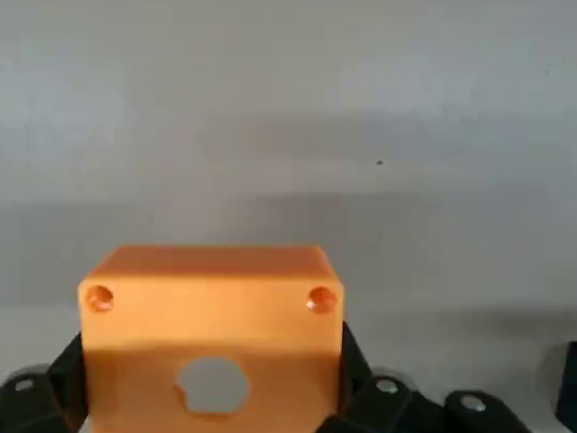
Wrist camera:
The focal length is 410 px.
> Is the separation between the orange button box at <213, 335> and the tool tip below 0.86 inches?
No.
